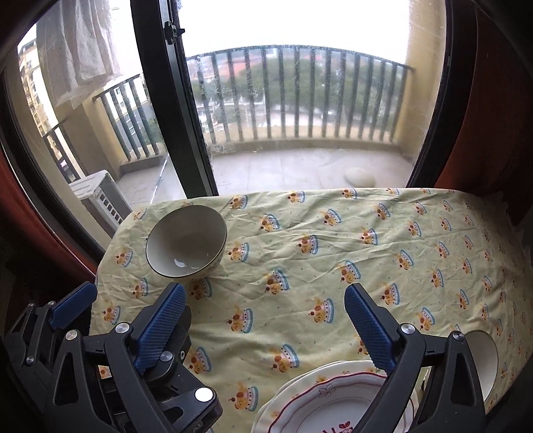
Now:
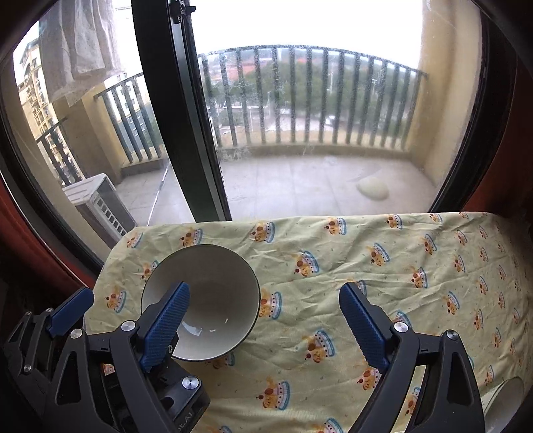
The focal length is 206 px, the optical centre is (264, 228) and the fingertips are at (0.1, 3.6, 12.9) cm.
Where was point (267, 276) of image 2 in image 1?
[239, 232]
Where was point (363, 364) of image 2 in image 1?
[314, 299]
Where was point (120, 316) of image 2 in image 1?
[127, 269]
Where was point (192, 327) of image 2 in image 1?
[179, 262]
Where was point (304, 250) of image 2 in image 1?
[268, 213]
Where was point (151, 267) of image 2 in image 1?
[152, 229]
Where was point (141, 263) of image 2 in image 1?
[145, 230]
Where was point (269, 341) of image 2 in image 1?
[238, 277]
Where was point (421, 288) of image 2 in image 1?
[371, 244]
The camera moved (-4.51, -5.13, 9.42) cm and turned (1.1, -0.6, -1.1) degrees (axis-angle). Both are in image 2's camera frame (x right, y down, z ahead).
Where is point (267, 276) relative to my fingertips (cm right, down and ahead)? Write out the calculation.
In image 1: (239, 232)
Lens distortion: small
Corrected for the turn = (239, 232) rotated by (-1.1, 0.6, 1.1) degrees = (241, 235)
Shift in y = 235 - 276 = -41 px
Pixels from centre = 235 - 228 = 7 px
Depth = (focal length × move down - pixels from centre × move ahead) / shift = (206 × (-5.13) - 7 × 9.42) / (-41) = (-1056.78 - 65.94) / (-41) = -1122.72 / (-41) = 27.4 cm
Right of the camera ≈ 0.4 cm
Down from the camera ≈ 6.6 cm
From the fingertips = (right, down, depth) - fingertips = (0.4, 6.6, 27.4) - (0.1, 3.6, 12.9) = (0.3, 3.0, 14.5) cm
If I closed now, would that point be between the fingertips? no
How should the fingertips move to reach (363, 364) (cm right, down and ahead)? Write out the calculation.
In image 1: (314, 299)
Lens distortion: too large to triangulate
Depth ≈ 18.4 cm
Right of the camera ≈ 11.7 cm
Down from the camera ≈ 16.2 cm
From the fingertips = (right, down, depth) - fingertips = (11.7, 16.2, 18.4) - (0.1, 3.6, 12.9) = (11.6, 12.6, 5.5) cm
If I closed now, would that point be between the fingertips? no
